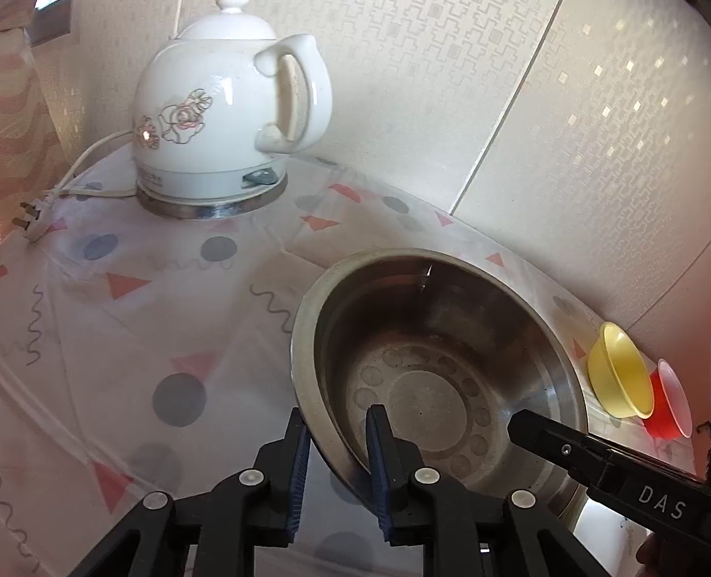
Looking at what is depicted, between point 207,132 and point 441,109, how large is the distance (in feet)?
0.768

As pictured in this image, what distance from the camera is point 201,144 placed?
0.196 m

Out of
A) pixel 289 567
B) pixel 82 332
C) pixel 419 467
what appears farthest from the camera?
pixel 82 332

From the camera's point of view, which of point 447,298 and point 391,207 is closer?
point 447,298

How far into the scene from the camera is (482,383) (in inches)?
8.02

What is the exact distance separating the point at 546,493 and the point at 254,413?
6.48 inches

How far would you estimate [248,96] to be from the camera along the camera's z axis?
18.9 centimetres

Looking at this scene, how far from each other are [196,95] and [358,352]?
208mm

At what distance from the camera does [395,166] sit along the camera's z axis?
13.93 inches

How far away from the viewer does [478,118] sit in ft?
0.952

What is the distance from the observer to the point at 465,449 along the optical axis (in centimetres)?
16.9

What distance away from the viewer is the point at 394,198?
0.349m

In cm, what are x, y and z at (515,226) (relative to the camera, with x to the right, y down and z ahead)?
(20.3, -8.4, 36.5)

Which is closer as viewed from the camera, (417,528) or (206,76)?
(417,528)

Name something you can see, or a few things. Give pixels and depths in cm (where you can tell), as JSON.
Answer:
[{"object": "white kettle", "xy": [219, 121], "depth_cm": 18.9}, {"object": "steel bowl", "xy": [421, 379], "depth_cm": 19.5}, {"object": "red bowl", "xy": [668, 405]}]

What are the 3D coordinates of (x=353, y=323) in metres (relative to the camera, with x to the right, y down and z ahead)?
(-0.001, 0.020, 0.179)

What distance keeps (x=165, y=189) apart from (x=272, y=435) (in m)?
0.210

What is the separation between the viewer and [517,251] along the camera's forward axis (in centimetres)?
38.5
